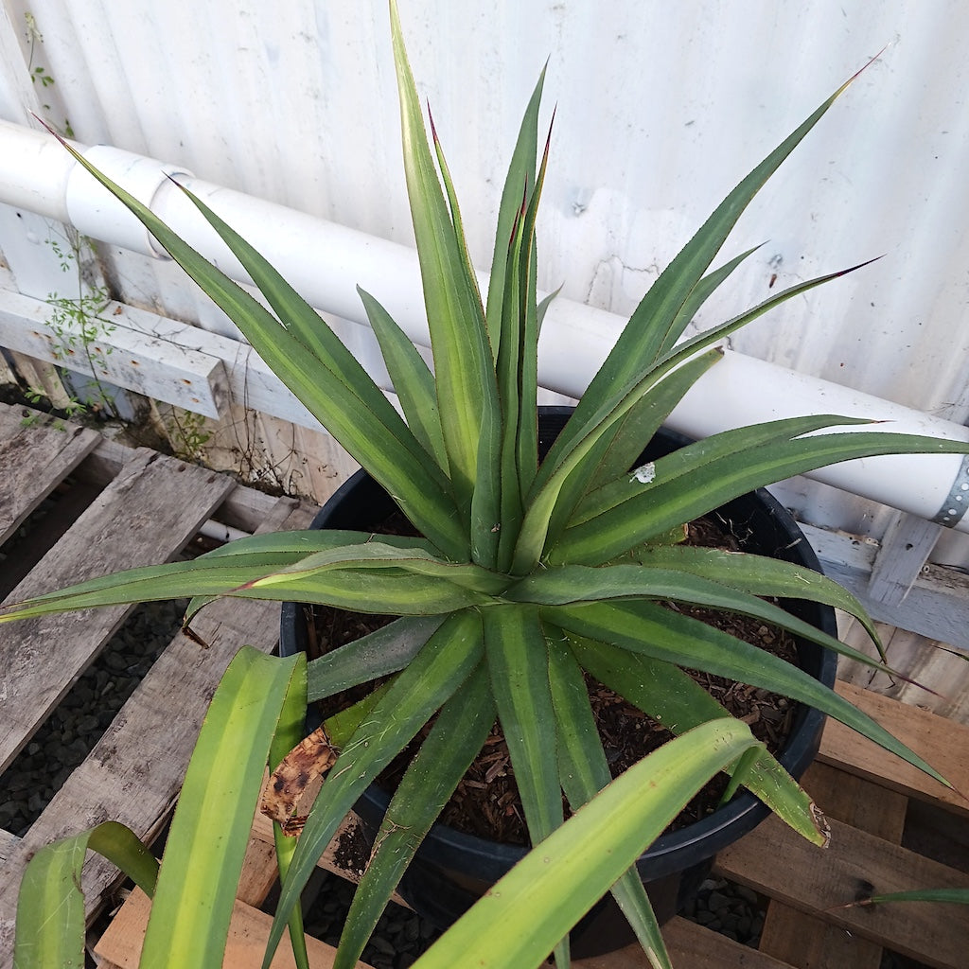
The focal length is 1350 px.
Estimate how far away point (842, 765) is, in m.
1.37
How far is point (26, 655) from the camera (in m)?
1.55
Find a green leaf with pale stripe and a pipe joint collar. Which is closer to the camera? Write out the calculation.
Green leaf with pale stripe: at (721, 660), depth ≈ 98.3 cm
Pipe joint collar: at (108, 207), depth ≈ 148.1 cm
Comparison: 98.3 < 148.1
Closer to the camera: green leaf with pale stripe
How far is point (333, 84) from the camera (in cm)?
137.9
